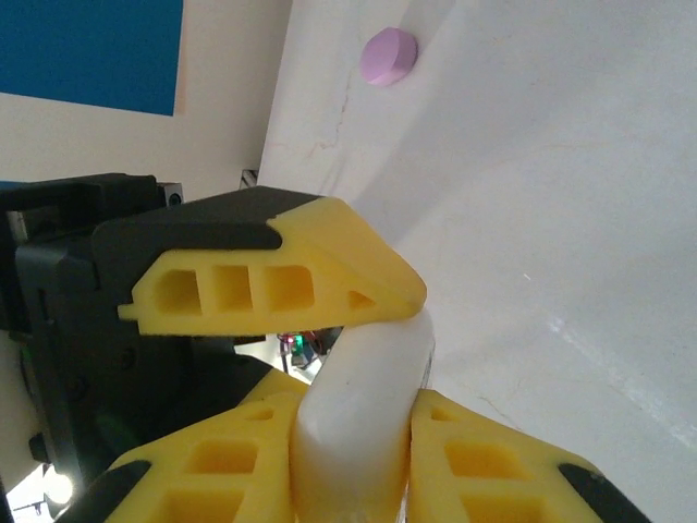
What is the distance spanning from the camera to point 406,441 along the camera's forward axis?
0.08 meters

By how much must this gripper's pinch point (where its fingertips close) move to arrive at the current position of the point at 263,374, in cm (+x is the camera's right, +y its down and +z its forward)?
(-3.0, 0.6, 5.6)

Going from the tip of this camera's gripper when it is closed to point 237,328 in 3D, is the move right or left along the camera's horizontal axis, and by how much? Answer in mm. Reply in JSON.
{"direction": "left", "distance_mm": 25}

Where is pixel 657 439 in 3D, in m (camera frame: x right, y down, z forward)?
(0.171, 0.098, 0.231)

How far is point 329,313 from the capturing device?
90 mm

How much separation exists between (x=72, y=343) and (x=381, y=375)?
0.07m

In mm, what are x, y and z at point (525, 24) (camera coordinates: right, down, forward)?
(123, -161, 289)

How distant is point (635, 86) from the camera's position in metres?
0.23

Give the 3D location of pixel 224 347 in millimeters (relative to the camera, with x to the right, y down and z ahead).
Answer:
(-44, 32, 155)

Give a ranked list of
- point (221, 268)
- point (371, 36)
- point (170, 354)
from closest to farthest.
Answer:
point (221, 268)
point (170, 354)
point (371, 36)

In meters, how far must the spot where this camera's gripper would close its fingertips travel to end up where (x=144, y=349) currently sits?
0.07

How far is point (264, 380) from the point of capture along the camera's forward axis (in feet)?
0.48

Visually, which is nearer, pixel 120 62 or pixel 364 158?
pixel 364 158

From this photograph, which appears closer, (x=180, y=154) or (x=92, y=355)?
(x=92, y=355)

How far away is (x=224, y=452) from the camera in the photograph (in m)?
0.07

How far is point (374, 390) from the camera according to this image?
7.7cm

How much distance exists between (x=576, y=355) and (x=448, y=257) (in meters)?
0.12

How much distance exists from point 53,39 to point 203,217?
610 mm

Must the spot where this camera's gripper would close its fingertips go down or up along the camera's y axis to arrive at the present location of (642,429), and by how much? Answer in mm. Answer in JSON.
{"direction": "down", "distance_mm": 61}

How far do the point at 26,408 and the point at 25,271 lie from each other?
38 millimetres

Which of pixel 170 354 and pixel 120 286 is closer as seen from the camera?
pixel 120 286

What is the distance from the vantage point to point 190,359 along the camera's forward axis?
14.2 centimetres

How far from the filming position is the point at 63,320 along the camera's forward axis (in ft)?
0.32

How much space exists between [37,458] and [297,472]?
3.09 inches

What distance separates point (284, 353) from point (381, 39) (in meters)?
0.43

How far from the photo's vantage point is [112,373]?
4.45 inches

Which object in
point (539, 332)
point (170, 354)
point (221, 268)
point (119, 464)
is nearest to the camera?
point (119, 464)
